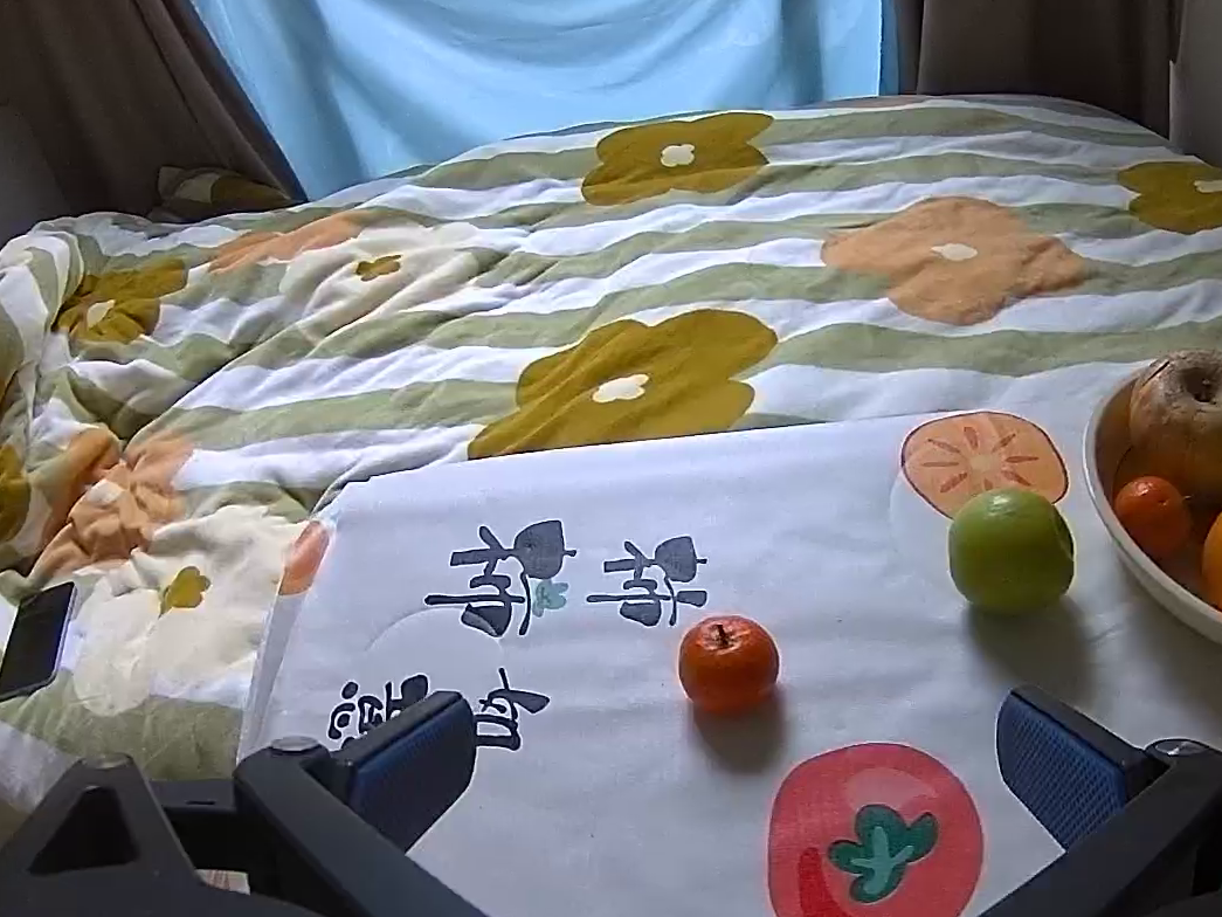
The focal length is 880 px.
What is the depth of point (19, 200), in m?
1.101
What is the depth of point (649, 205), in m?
1.103
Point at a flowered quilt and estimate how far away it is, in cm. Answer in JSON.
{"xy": [137, 412], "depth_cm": 88.5}
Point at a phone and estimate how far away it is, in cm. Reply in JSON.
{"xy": [33, 649], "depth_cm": 61.9}
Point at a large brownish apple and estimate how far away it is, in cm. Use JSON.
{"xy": [1202, 416], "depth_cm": 34.2}
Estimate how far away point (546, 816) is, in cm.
30.7
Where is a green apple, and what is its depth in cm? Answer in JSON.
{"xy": [1007, 543], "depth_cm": 32.9}
